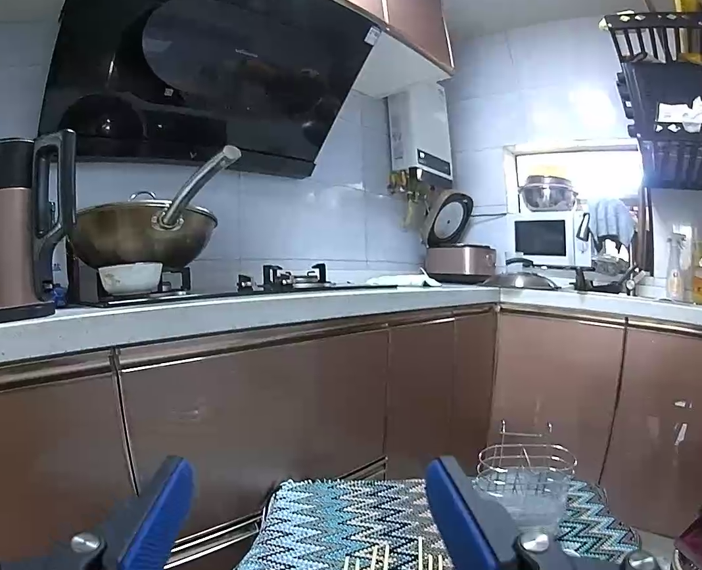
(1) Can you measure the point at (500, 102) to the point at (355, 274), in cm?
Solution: Approx. 118 cm.
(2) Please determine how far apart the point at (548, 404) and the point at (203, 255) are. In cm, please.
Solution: Approx. 117 cm.
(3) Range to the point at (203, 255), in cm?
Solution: Approx. 114 cm.
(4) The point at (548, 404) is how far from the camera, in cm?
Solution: Approx. 115 cm.
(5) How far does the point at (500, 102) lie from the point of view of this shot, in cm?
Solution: Approx. 179 cm.
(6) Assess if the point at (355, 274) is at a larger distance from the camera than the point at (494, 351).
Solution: Yes.
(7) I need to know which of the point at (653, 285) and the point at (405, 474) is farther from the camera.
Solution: The point at (653, 285).
